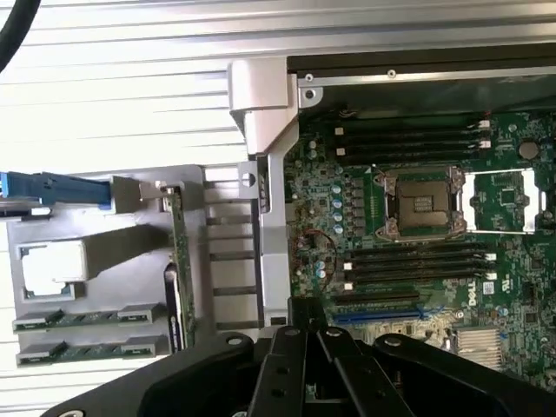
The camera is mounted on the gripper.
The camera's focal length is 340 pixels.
Of the spot at 270,97 and the spot at 396,206, the one sitting further away is the spot at 396,206.
Relative to the camera, the spot at 69,122 is deeper than the spot at 250,367 by 27.4 centimeters.
The depth of the spot at 142,328 is 37.2 centimeters.
